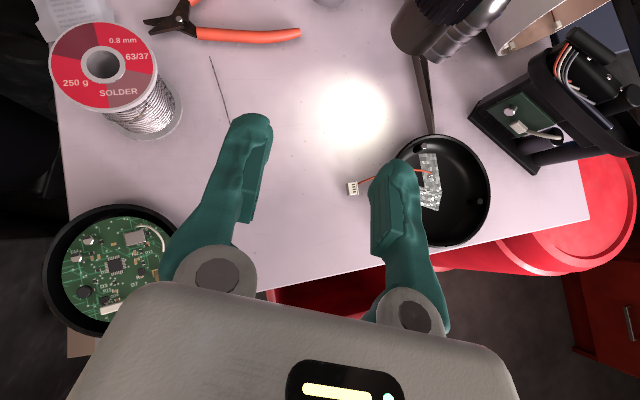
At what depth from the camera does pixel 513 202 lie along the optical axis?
265mm

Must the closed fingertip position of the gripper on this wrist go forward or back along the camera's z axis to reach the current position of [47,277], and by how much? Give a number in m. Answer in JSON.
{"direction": "forward", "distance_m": 0.048}

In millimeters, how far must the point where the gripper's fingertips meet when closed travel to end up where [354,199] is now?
116

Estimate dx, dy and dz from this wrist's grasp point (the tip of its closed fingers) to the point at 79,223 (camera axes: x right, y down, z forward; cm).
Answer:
(-15.3, 3.2, 5.6)

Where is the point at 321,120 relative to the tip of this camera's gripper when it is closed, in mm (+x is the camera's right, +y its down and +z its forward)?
(-1, -49, 112)

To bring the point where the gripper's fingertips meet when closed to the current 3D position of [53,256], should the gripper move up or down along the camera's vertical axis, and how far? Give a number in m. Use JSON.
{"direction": "down", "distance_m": 0.052}

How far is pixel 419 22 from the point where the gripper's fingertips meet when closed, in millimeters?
78

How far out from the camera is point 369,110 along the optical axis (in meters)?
0.244

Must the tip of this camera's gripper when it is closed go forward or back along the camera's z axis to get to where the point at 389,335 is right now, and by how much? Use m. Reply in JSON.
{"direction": "back", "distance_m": 0.070}

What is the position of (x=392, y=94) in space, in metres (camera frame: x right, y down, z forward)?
(0.064, -0.093, 0.250)

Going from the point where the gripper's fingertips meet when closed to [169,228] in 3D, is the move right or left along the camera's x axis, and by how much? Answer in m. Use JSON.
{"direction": "left", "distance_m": 0.109}

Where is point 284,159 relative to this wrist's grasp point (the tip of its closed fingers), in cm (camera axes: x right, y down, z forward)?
(-3.0, -1.5, 10.3)

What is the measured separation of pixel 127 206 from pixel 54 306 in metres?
0.070

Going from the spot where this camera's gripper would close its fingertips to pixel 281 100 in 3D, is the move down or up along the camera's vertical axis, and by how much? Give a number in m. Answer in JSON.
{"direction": "up", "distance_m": 0.063}

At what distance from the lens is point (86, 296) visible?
6.82 inches

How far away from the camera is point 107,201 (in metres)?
0.197

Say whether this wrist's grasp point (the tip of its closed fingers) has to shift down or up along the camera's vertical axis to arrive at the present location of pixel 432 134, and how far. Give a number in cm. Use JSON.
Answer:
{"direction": "up", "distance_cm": 3.7}

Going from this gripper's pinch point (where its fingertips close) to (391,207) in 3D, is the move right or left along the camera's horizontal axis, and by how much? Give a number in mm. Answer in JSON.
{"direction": "right", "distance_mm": 24}

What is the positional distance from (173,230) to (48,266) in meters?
0.072
